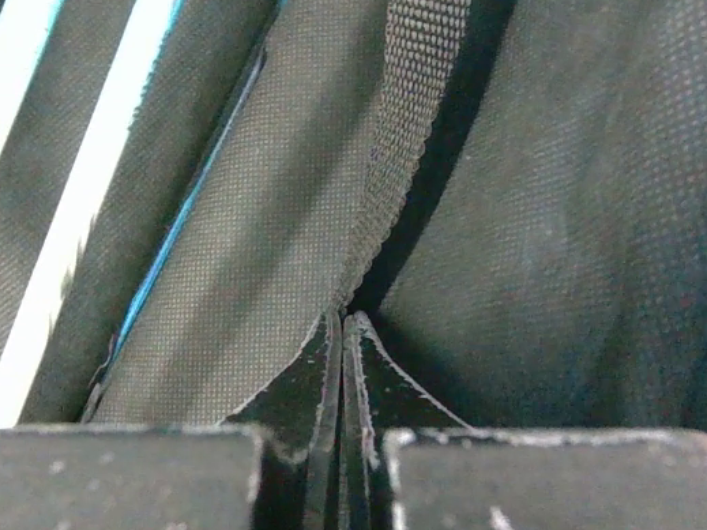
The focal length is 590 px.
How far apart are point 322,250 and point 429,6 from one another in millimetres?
60

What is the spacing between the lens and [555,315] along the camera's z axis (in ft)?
0.37

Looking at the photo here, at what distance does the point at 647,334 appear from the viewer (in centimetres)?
10.5

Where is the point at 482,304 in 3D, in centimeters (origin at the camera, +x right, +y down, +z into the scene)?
(2.6, 0.8, 11.9)

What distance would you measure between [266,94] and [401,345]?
70 mm

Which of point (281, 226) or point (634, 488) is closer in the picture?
point (634, 488)

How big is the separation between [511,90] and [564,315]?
4.7cm

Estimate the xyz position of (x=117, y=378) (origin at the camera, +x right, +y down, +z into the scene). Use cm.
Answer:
(-6.3, 3.0, 15.8)

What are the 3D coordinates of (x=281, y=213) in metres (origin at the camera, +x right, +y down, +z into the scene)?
(-0.018, -0.013, 0.145)

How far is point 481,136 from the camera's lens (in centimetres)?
12.4

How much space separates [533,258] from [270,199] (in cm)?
6.4

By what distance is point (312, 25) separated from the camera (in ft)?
0.46

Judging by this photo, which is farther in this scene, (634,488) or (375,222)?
(375,222)

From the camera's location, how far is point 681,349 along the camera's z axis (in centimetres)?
10.3

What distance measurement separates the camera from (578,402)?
11.3cm

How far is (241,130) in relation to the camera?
0.15 meters

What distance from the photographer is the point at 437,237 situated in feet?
0.42

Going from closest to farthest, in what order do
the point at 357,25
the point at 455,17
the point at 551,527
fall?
the point at 551,527 → the point at 455,17 → the point at 357,25

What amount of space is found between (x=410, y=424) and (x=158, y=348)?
9.2cm

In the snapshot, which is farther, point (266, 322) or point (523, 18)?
point (266, 322)

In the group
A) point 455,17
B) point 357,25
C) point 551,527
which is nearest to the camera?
point 551,527

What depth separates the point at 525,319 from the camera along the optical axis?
11.5 centimetres
